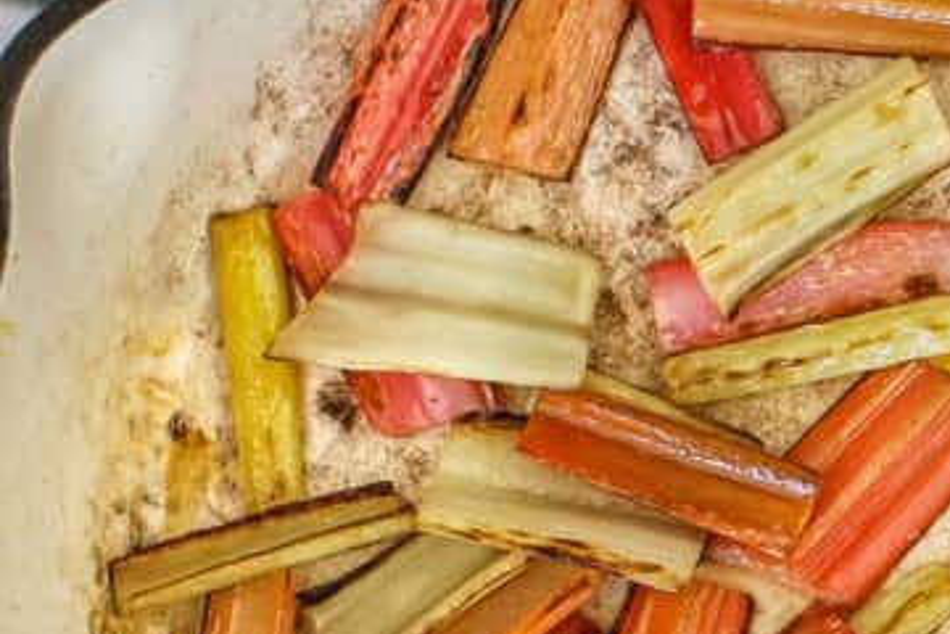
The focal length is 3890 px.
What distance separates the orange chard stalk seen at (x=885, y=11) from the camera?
607mm

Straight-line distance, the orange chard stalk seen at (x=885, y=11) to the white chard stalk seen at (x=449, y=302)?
82mm

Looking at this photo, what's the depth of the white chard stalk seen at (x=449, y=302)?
604mm

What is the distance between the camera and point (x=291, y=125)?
612mm

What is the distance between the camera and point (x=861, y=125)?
606mm

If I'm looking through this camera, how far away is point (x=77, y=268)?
597mm

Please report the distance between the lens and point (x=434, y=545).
607mm

